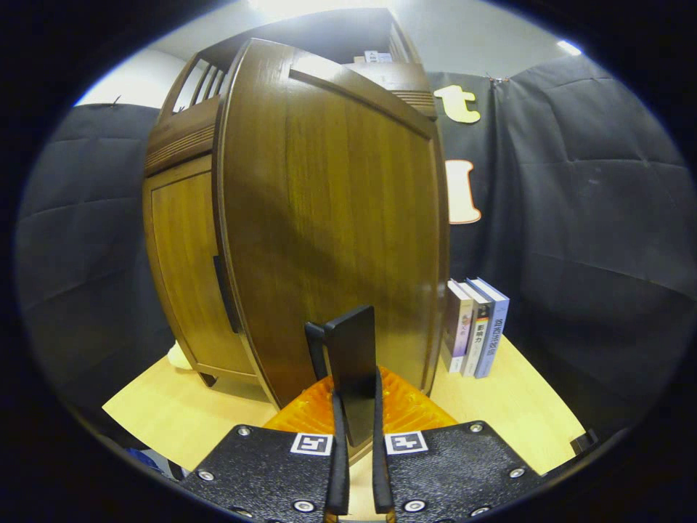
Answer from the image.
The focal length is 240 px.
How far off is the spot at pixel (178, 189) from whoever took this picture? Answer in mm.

317 mm.

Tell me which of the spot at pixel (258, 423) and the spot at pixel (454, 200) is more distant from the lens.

The spot at pixel (454, 200).

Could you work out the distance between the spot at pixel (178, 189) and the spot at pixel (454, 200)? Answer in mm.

898 mm.

